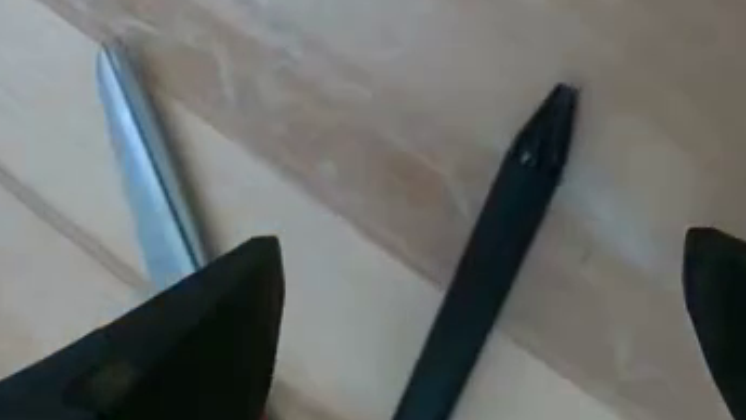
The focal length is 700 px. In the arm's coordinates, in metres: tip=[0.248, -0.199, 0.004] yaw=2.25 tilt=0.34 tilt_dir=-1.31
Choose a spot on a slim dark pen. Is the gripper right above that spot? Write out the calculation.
Slim dark pen: pixel (528, 176)
Going straight down, the gripper lands at: (484, 242)
Error right in the image ≈ 0.007 m
Error up in the image ≈ 0.011 m
Image right, in the arm's axes = (cos(yaw), sin(yaw)) = (cos(2.25), sin(2.25)) = (-0.628, 0.778)
Image up, in the arm's axes = (-sin(yaw), cos(yaw)) = (-0.778, -0.628)
Move = error right × image right + error up × image up = 0.007 × (-0.628, 0.778) + 0.011 × (-0.778, -0.628) = (-0.013, -0.001) m
Goal = tip + move = (0.248, -0.199) + (-0.013, -0.001) = (0.235, -0.200) m
Length of the move = √((-0.013)² + (-0.001)²) = 0.013 m
Lined up (within 0.02 m)? 0.013 < 0.02, so yes
